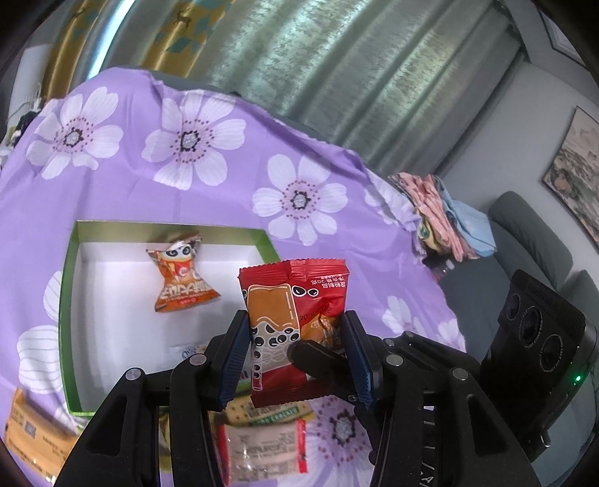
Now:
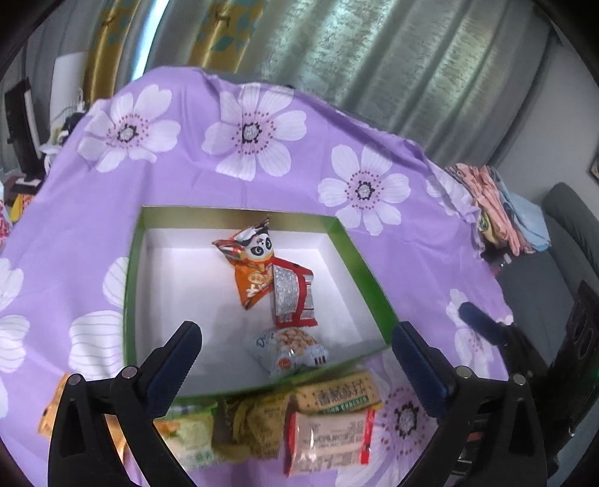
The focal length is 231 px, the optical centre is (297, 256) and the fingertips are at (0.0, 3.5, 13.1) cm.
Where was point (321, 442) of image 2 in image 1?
[253, 452]
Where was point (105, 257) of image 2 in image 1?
[45, 270]
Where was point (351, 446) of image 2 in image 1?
[285, 456]
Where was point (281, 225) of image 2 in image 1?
[211, 239]
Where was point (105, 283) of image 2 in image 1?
[45, 296]
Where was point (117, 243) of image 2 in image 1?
[55, 256]
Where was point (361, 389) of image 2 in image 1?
[291, 400]
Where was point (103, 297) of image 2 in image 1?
[44, 311]
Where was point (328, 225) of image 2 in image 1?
[256, 238]
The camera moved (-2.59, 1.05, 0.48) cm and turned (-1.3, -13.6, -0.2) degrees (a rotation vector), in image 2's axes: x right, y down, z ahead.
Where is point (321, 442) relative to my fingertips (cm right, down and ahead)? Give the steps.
Same point in image 1: (253, 452)
Lens distortion: too large to triangulate
Depth by eye ≈ 16.0 cm
Right of the camera ≈ 2.2 cm
Down from the camera ≈ 17.0 cm
Offset = (right, down, depth) − fingertips = (2.2, 17.0, 16.0) − (0.0, 3.5, 13.1) = (2.2, 13.5, 2.9) cm
Between the fingers? no
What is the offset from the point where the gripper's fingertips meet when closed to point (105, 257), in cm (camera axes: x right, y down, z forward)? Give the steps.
Same point in image 1: (45, 270)
Lens distortion: too large to triangulate
Depth by eye ≈ 21.2 cm
Right of the camera ≈ -23.6 cm
Down from the camera ≈ 0.2 cm
Offset = (right, down, depth) − fingertips = (-23.6, 0.2, 21.2) − (0.0, 3.5, 13.1) = (-23.6, -3.3, 8.1) cm
Between the fingers? no
